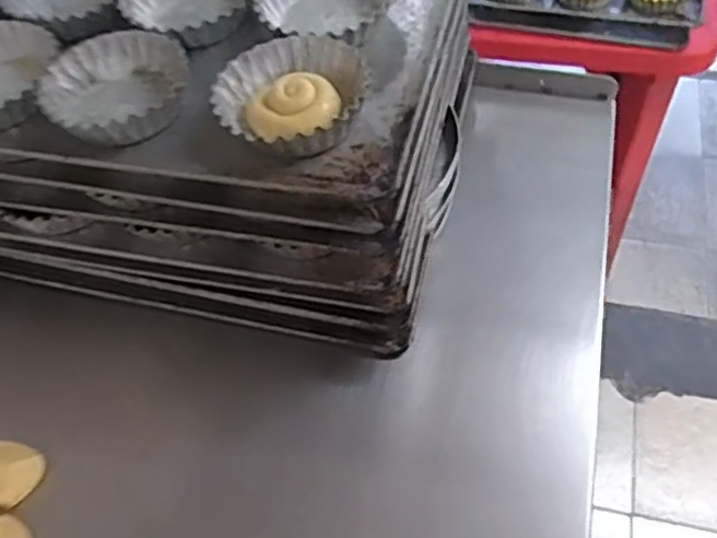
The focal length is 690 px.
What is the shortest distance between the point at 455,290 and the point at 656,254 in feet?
3.92

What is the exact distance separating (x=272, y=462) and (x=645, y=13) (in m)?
0.81

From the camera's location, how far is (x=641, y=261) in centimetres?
162.5

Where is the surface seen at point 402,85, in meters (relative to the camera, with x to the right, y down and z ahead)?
(0.030, -0.122, 0.464)

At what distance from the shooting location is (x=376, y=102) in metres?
0.46

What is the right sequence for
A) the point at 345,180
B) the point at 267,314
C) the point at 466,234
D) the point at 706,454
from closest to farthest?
the point at 345,180, the point at 267,314, the point at 466,234, the point at 706,454

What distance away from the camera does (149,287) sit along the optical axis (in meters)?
0.58

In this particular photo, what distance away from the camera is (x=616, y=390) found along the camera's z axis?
138.7 cm

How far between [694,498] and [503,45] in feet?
2.97

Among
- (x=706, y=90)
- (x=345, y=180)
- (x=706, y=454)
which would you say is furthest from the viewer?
(x=706, y=90)

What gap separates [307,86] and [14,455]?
1.148 feet

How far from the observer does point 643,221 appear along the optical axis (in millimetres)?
1706

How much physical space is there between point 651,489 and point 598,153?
86.8cm

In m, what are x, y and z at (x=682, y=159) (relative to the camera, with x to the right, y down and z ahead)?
(0.855, -0.290, 1.833)

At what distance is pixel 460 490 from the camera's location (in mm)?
581

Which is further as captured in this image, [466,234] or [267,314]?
[466,234]

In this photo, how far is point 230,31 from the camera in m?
0.51

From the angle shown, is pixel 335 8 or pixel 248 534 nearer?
pixel 335 8

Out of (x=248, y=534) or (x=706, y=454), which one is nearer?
(x=248, y=534)

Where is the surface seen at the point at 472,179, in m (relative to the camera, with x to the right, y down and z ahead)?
(0.111, -0.087, 0.677)

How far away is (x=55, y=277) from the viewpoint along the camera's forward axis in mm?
608

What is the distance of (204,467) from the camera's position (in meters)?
0.60

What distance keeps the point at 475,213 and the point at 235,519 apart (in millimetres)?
348
